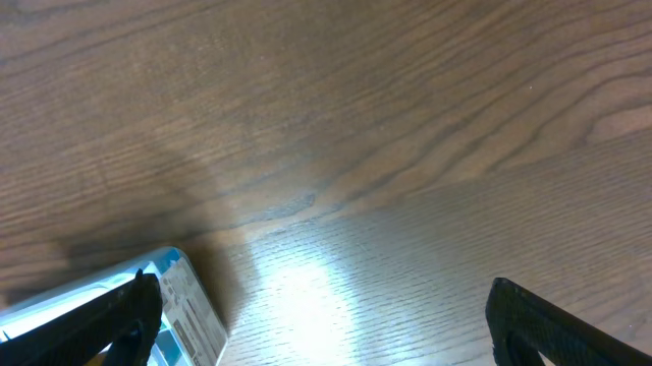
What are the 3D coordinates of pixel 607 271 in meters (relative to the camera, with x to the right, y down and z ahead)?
(0.239, 0.076, 0.275)

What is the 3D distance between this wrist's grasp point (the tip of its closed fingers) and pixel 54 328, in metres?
0.061

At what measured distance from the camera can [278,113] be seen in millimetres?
266

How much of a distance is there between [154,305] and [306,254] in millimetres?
200

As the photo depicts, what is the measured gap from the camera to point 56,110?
276 millimetres

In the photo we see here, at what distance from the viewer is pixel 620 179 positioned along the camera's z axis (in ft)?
0.851

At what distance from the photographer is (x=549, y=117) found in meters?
0.253

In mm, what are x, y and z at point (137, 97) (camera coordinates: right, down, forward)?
(-153, -70, 270)

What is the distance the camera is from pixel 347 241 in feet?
0.929

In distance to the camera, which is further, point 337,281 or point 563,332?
point 337,281

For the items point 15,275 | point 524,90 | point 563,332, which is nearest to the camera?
point 563,332

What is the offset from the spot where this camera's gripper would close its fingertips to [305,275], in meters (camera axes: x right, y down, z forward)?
(-0.016, 0.048, 0.197)

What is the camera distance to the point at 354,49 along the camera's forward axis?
25.2 cm

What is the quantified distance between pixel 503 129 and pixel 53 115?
371 millimetres

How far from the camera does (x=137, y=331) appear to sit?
8.4cm

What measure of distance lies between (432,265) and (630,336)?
0.183 metres

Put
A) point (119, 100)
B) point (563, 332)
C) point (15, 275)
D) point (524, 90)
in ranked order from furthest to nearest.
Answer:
point (15, 275), point (119, 100), point (524, 90), point (563, 332)

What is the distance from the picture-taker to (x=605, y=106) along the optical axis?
24.9cm

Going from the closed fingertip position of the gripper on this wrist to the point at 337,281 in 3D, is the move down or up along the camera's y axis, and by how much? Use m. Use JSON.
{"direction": "down", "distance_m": 0.053}

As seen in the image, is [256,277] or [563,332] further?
[256,277]

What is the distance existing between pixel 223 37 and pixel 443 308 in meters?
0.293

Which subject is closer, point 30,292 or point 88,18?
point 88,18

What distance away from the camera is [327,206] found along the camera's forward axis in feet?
0.913

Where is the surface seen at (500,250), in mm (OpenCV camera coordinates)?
(150, 58, 277)

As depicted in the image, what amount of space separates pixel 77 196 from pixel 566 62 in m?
0.415

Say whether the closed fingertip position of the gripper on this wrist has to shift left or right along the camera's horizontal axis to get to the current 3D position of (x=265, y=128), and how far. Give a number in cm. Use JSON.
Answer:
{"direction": "left", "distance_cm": 4.7}

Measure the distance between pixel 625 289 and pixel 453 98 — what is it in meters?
0.220
